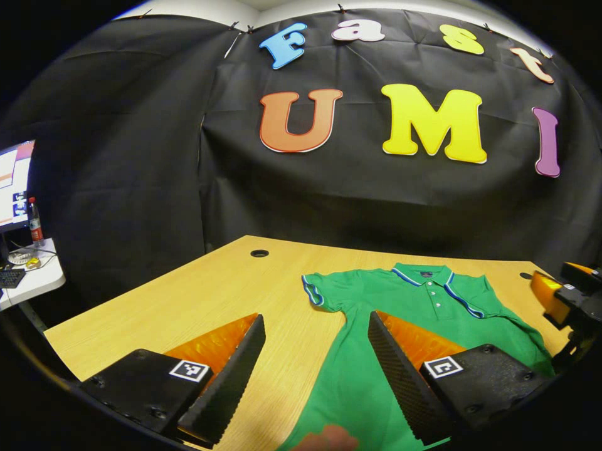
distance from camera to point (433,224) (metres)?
Depth: 0.490 metres.
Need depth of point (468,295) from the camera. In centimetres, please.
Maybe 27.3 centimetres.
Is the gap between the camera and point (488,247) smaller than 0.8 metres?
yep
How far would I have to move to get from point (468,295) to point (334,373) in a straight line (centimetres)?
My estimate is 31.8 centimetres.
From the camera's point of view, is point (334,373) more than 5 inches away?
yep
